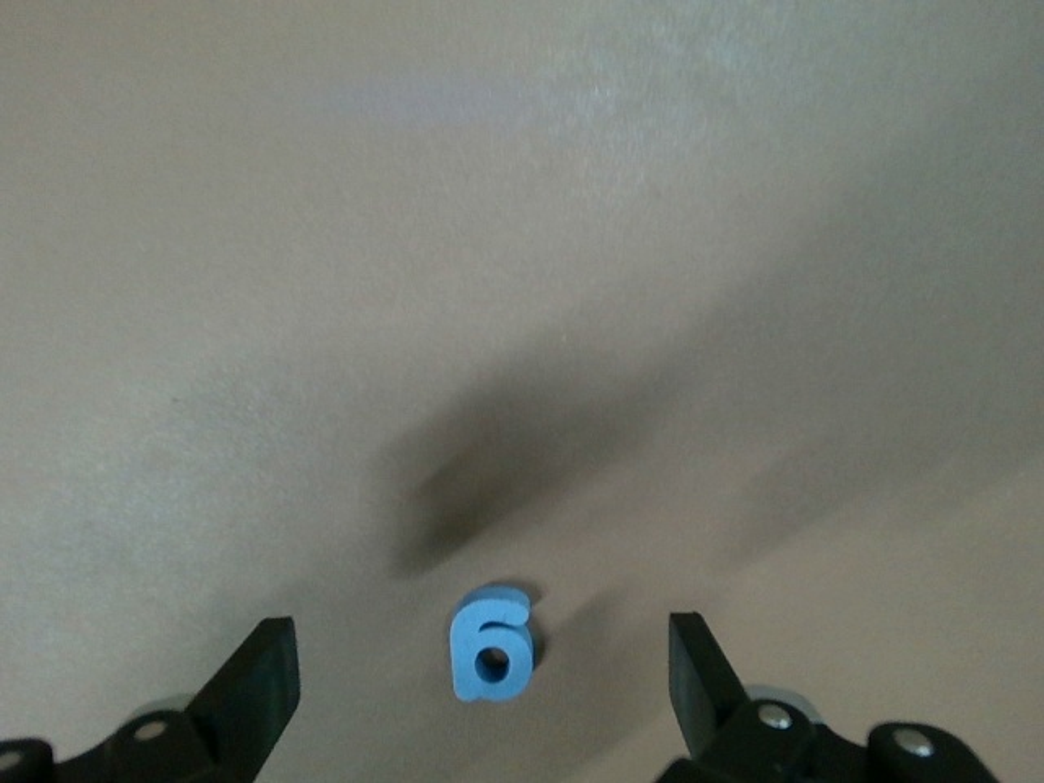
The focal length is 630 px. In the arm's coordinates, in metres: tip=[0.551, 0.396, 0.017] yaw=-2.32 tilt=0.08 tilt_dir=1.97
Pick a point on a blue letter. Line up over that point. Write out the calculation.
Blue letter: pixel (491, 643)
Spot straight below the gripper: (488, 593)
Gap right in the picture ~ 0.001 m
Gap up in the picture ~ -0.014 m
Picture right, in the arm's axes = (cos(yaw), sin(yaw)) = (cos(-2.32), sin(-2.32)) = (-0.681, -0.732)
Picture up, in the arm's axes = (-sin(yaw), cos(yaw)) = (0.732, -0.681)
Move = gap right * picture right + gap up * picture up = 0.001 * (-0.681, -0.732) + (-0.014) * (0.732, -0.681) = (-0.011, 0.009) m
Goal = tip + move = (0.551, 0.396) + (-0.011, 0.009) = (0.540, 0.405) m
Length of the move = sqrt((-0.011)**2 + 0.009**2) = 0.014 m
Lined up already (within 0.02 m)? 0.014 < 0.02, so yes
